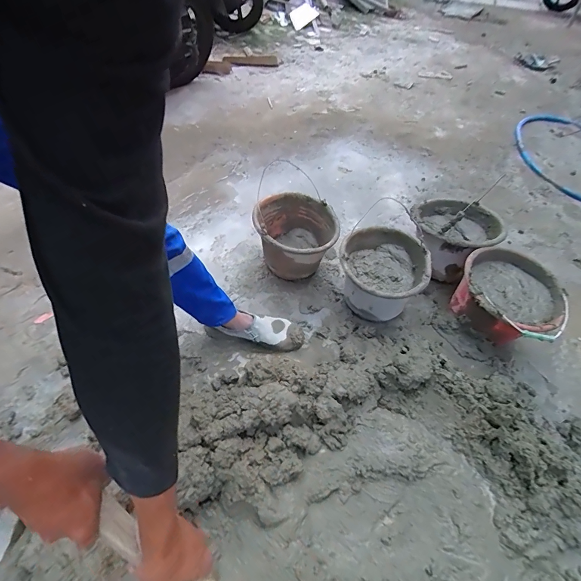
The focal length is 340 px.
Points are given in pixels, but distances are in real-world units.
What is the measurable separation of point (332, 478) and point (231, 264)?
0.760m

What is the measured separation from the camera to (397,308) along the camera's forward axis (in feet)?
3.595

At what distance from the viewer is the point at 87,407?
29.8cm

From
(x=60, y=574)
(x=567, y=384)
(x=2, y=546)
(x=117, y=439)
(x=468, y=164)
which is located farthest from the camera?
(x=468, y=164)

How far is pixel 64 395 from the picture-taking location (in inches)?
35.08

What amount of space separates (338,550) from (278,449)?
23.1 cm

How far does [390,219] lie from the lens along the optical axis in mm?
1460

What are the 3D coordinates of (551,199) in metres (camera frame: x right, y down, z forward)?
(1.336, -0.467, 1.764)

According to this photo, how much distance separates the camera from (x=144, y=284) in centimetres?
25.1

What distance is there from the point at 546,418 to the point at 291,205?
39.50 inches

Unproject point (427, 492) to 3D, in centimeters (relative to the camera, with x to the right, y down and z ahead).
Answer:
(31.3, 46.0, 78.6)

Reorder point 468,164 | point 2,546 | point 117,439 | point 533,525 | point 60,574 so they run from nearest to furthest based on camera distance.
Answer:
1. point 117,439
2. point 60,574
3. point 2,546
4. point 533,525
5. point 468,164

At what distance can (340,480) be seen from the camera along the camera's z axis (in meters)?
0.800

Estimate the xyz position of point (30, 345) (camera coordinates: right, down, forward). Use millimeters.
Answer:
(-749, 159, 991)

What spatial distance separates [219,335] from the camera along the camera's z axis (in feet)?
3.452

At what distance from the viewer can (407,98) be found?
237.6 centimetres

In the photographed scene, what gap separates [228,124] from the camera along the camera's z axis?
203.7cm

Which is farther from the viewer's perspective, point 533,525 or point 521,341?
point 521,341

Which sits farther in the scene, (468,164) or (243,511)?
(468,164)

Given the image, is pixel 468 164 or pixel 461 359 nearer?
pixel 461 359

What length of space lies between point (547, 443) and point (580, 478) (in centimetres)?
8.9

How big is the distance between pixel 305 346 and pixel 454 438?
0.449 metres

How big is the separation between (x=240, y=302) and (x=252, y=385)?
0.339m
